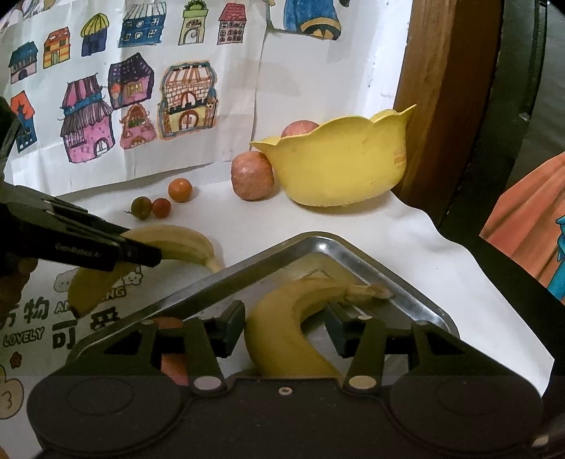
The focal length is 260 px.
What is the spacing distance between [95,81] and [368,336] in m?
0.36

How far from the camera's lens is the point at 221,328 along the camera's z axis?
0.10m

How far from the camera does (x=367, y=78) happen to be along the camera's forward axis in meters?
0.40

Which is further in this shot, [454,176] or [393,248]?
[454,176]

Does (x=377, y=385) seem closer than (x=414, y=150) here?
Yes

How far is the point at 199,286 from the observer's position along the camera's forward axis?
223 mm

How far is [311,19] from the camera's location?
28.6 centimetres

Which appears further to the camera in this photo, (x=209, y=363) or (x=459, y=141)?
(x=459, y=141)

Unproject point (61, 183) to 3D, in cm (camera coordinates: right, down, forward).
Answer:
(-30.0, -8.1, 25.4)

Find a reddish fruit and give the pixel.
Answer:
(173, 366)

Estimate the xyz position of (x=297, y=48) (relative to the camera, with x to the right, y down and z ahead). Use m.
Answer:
(0.019, -0.288, 0.313)

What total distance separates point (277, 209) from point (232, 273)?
0.14 m

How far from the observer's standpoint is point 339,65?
0.36 meters

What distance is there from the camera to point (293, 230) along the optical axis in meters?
0.32

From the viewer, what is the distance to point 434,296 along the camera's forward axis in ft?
0.84

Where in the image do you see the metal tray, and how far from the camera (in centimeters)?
(247, 263), 25.5 centimeters

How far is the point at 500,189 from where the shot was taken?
0.44 metres

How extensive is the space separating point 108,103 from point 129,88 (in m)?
0.03

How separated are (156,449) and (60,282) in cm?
28.4

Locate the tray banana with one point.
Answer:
(290, 328)
